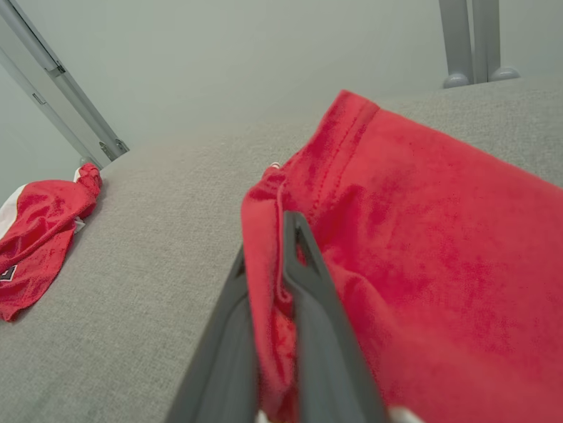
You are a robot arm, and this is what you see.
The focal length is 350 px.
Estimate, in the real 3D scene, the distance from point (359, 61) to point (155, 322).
approximately 57.8cm
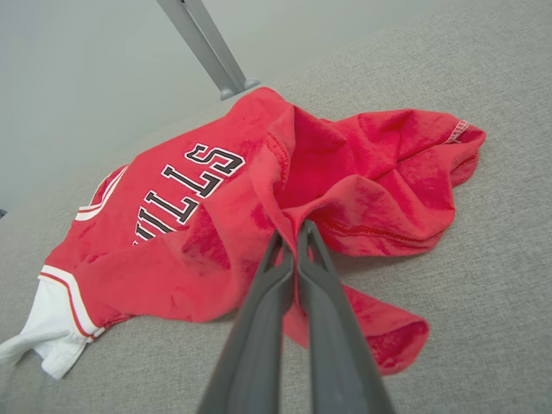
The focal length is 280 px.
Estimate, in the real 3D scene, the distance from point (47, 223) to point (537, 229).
approximately 57.7cm
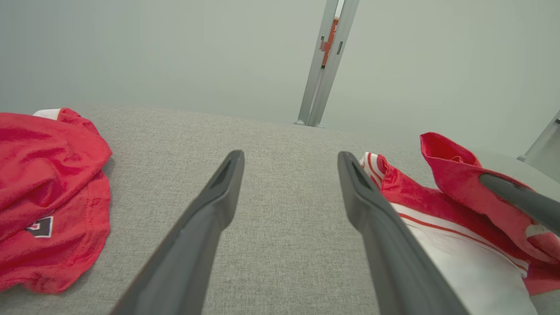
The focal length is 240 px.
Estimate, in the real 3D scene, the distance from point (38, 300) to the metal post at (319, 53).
approximately 70.2cm
